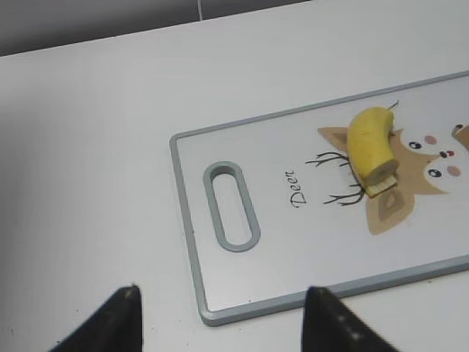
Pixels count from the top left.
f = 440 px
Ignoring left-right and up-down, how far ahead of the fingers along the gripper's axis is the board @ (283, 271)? Approx. 22.0 centimetres.
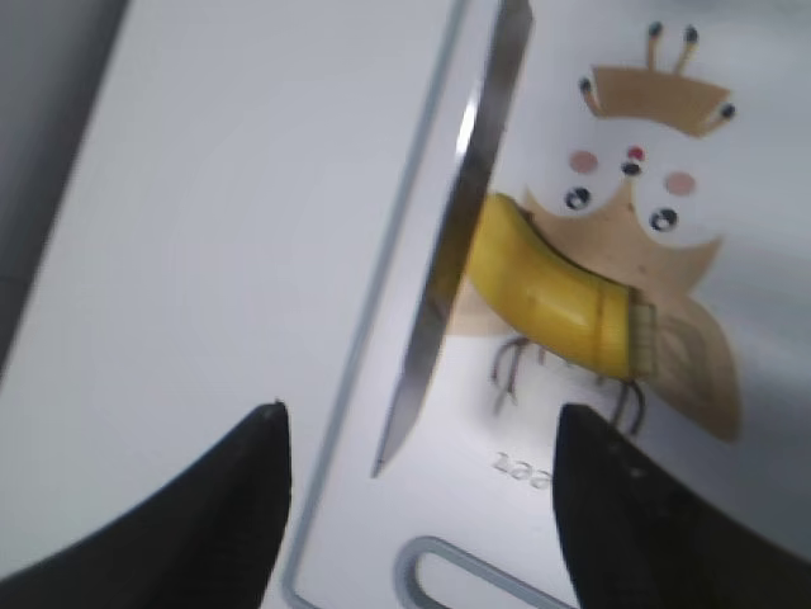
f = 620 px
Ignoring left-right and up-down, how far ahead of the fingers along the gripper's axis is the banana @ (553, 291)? Approx. 13.0 centimetres.
